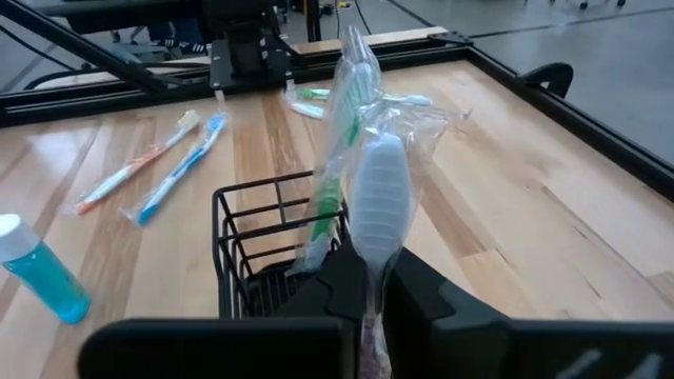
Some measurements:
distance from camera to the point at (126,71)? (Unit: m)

It's roughly 0.472 m from the lens.

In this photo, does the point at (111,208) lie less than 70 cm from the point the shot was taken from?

yes

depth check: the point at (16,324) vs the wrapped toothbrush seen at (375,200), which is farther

My answer is the point at (16,324).

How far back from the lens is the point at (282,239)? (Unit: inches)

12.1 in from the camera.

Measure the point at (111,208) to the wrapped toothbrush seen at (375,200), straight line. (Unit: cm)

About 35.4 cm apart.

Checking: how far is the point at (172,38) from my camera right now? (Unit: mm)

Looks like 2959 mm.

